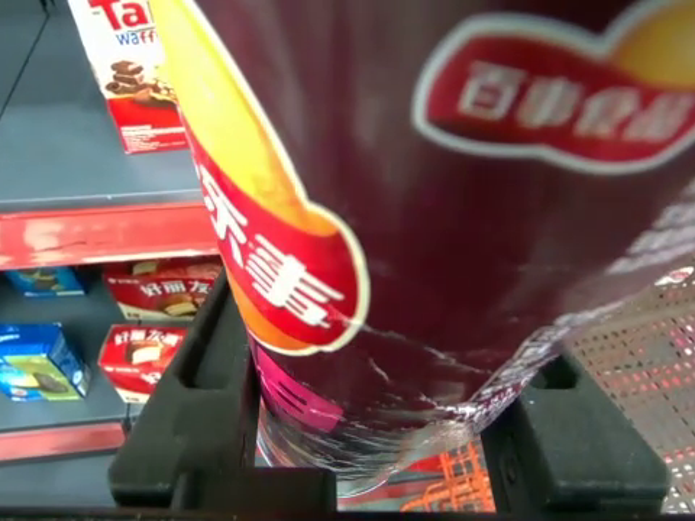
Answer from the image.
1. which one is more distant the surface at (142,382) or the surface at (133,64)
the surface at (142,382)
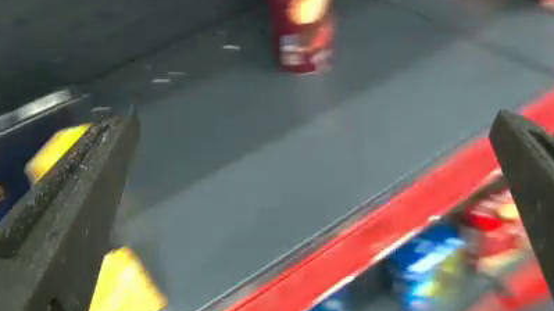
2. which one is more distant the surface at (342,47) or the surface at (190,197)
the surface at (342,47)
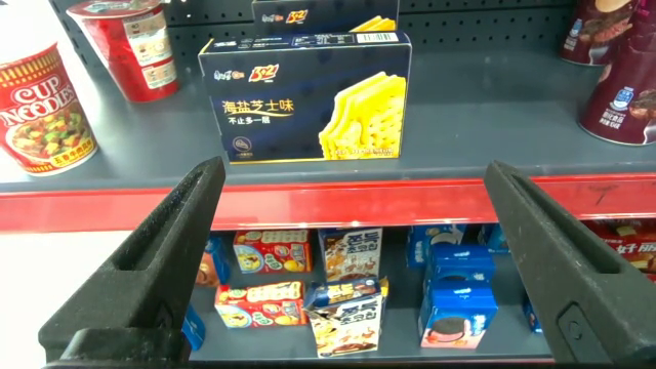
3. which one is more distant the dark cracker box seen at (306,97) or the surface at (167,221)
the dark cracker box seen at (306,97)
